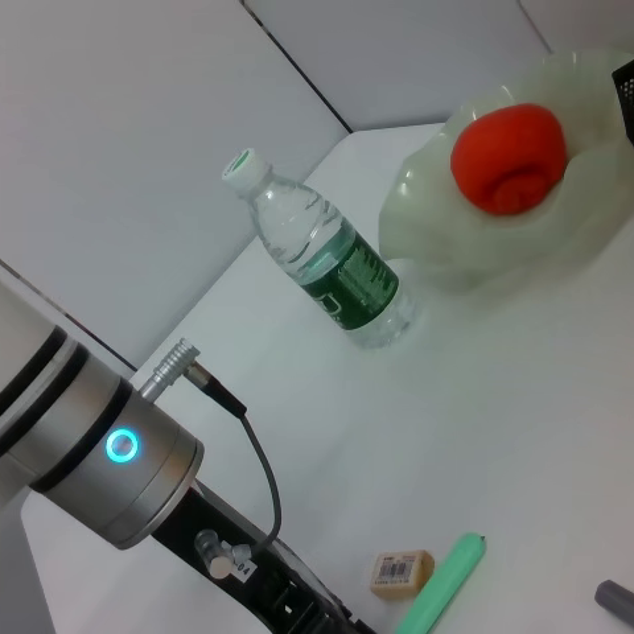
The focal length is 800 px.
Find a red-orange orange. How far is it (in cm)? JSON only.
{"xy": [509, 160], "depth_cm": 59.1}
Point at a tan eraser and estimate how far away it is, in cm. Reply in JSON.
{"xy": [400, 569], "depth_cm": 43.1}
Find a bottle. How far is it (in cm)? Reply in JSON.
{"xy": [332, 258], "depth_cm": 57.6}
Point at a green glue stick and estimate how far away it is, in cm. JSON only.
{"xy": [440, 601], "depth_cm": 40.6}
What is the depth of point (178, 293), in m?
0.99
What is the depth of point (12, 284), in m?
0.90
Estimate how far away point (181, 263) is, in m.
0.98
